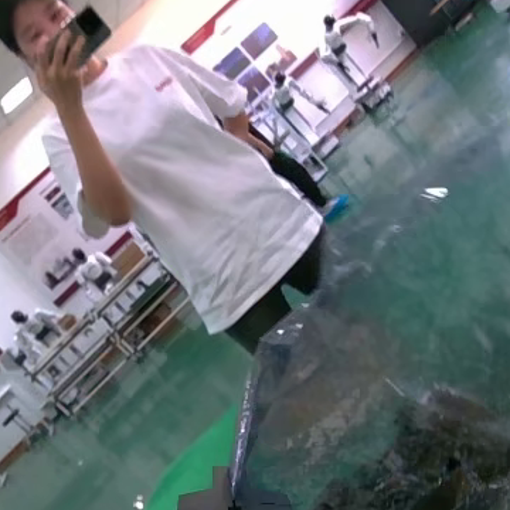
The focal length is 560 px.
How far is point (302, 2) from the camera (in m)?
8.472
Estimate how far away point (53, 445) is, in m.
7.107
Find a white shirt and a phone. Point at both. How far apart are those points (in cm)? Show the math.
White shirt: pixel (227, 224), depth: about 128.2 cm
Phone: pixel (88, 26), depth: about 108.5 cm
Gap in the image plane: about 46.3 cm
Depth gap = 128.2 - 108.5 = 19.7 cm
Straight-line distance = sqrt(gap in the image plane^2 + depth gap^2) = sqrt(46.3^2 + 19.7^2) = 50.3 cm
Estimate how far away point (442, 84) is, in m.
6.154
